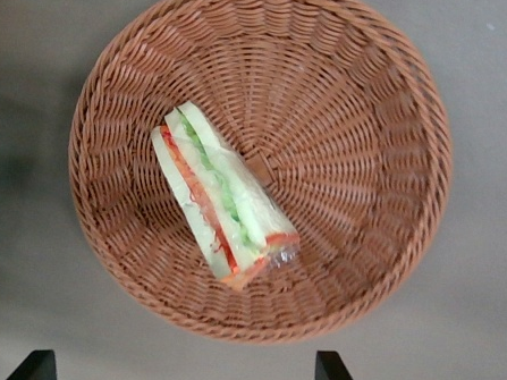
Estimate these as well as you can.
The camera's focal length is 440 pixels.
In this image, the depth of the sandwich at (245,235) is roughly 29.0cm.
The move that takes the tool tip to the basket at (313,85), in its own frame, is 8.6cm to the right, 12.3cm up and 20.8cm forward.
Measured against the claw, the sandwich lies right.
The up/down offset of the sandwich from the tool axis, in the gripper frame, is 1.8cm up.
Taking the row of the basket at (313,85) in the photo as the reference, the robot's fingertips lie below it.
